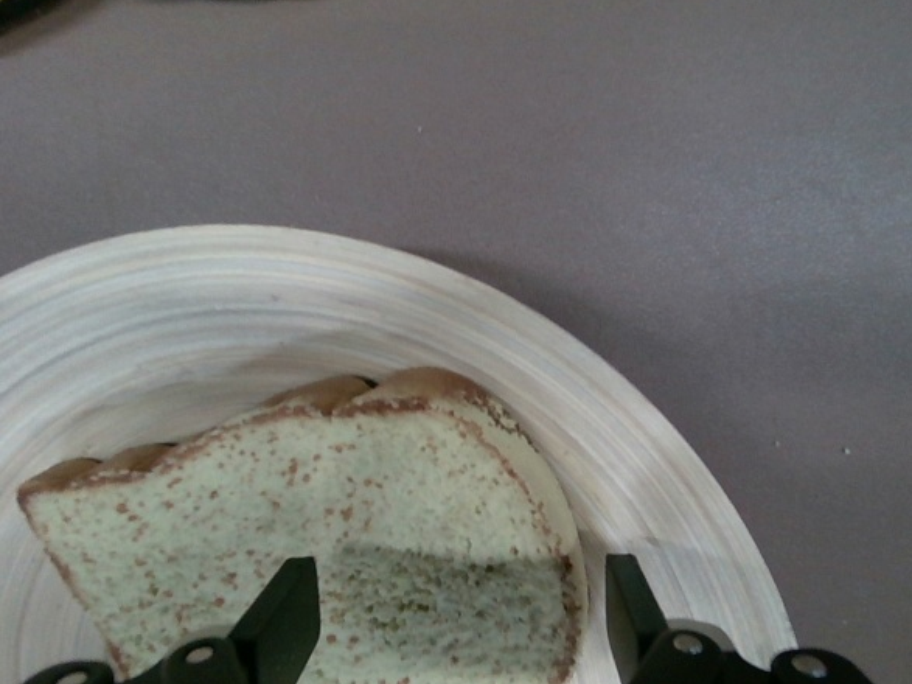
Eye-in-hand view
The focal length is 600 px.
[request] At what distance from the camera does the bread at (311,510) appear?
[reply] 15.5 centimetres
[request] How far left or right, up or down, and forward or back must the fingertips move to reach the plate at (233,293)?
[reply] Left 5.6 centimetres, up 7.7 centimetres, back 0.5 centimetres
[request] does the gripper need to shift left to line up with the bread at (311,510)
(Y/N)
[reply] Y
